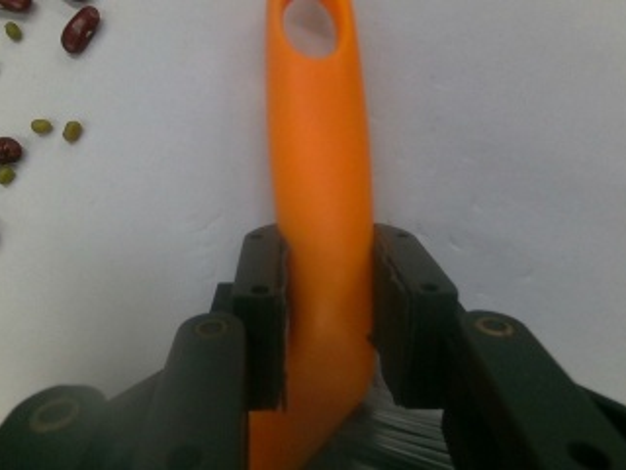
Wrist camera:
In this photo, of pixel (360, 98) and pixel (445, 171), the one closer to the camera is pixel (360, 98).
The distance between the camera and pixel (73, 173) comes out to 11.2 centimetres.
Seen from the camera, pixel (173, 185) lies at a depth of 11.3 centimetres.
Pixel (65, 132) and pixel (472, 339) differ in depth, and the closer of them is pixel (472, 339).
The distance between the camera and pixel (155, 273) comes out to 10.8 centimetres.
